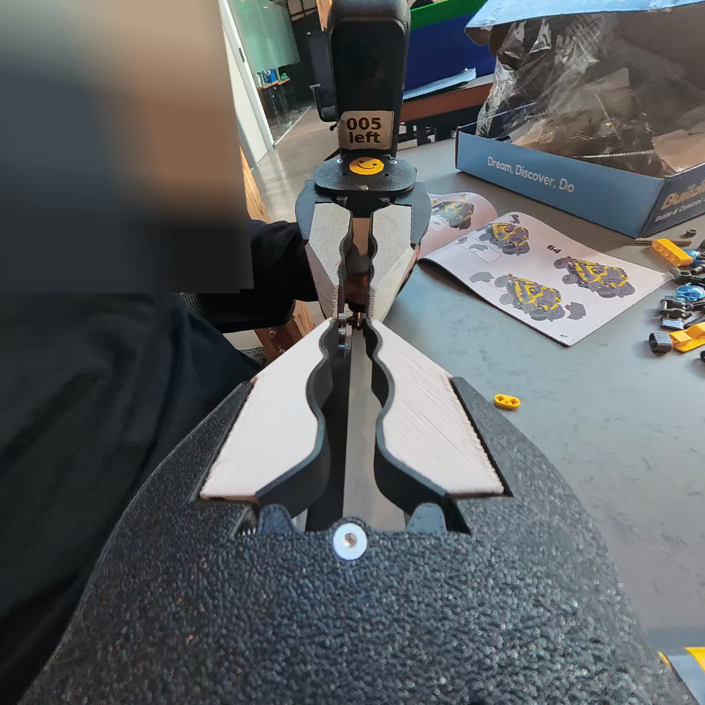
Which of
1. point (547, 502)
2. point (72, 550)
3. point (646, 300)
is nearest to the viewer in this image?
point (547, 502)

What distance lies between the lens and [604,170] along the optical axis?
0.292 metres

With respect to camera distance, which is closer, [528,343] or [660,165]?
[528,343]

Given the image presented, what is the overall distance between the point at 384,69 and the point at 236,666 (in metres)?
0.248

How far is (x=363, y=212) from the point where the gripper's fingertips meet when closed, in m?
0.108

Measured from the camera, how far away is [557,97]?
0.374m

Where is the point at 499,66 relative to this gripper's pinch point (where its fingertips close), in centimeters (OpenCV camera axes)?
(19.7, -36.9, 24.4)

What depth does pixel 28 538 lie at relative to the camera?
12.8 cm

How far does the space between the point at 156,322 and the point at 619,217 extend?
1.433ft

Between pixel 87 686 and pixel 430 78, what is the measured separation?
92.8 centimetres

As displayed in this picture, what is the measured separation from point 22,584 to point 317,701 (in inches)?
6.59

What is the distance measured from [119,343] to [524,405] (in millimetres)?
269

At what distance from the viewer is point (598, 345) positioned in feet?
0.719

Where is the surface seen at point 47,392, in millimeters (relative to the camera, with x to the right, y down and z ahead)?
(-156, 20, 152)

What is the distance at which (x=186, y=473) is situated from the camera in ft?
0.219

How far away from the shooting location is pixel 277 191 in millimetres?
3063

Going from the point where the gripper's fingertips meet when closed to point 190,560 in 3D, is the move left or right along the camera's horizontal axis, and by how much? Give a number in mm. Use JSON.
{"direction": "left", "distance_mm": 28}

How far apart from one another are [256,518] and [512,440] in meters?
0.064

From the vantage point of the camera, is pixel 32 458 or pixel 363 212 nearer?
pixel 32 458

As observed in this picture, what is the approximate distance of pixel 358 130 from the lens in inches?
8.34

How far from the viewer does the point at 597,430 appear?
0.588 feet

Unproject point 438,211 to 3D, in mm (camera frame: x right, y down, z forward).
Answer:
(109, -178, 373)

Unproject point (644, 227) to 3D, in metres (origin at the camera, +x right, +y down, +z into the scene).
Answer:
(0.277, -0.119, 0.281)

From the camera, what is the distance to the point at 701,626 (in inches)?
4.71

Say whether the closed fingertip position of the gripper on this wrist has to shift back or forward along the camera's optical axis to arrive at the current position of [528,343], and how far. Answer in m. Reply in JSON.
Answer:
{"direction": "forward", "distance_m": 0.081}

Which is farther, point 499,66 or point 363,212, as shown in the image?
point 499,66

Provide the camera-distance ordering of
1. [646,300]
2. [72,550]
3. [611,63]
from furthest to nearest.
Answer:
1. [611,63]
2. [646,300]
3. [72,550]
